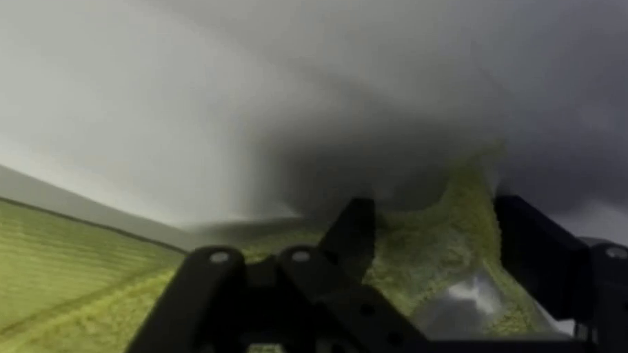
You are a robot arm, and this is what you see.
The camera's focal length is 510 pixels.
Can you tell how far pixel (11, 285) is from the camera, in inches?
~6 inches
Compute the depth of pixel (267, 134) in camera coordinates. Give it in inches.
~6 inches
What's the distance to pixel (574, 153) from the camera position, in inches?
~6 inches
What is the depth value of pixel (291, 232), in inches?
~6 inches
What's the camera's distance to pixel (596, 179), in inches?
~6 inches
Pixel (431, 168) — depth, in inches?
~6 inches
